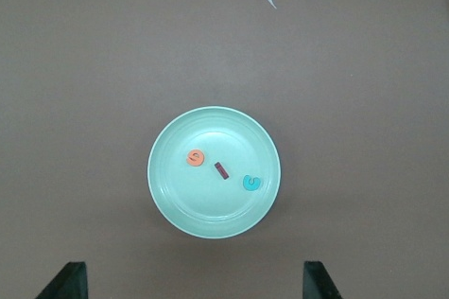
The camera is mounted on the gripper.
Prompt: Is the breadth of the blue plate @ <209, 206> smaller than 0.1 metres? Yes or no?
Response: no

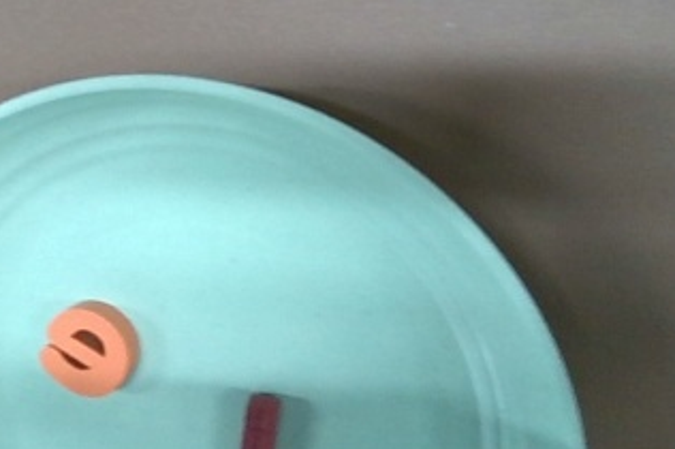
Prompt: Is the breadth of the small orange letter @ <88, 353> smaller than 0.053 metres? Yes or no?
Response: yes

